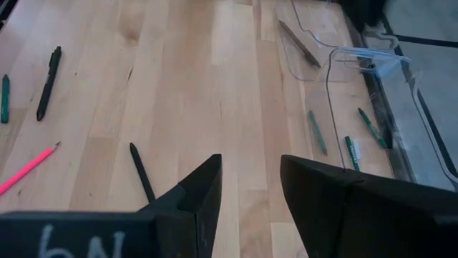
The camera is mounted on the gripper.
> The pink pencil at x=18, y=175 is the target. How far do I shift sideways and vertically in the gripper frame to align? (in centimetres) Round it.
30 centimetres left, 11 centimetres down.
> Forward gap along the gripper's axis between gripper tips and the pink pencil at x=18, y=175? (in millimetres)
175 millimetres.
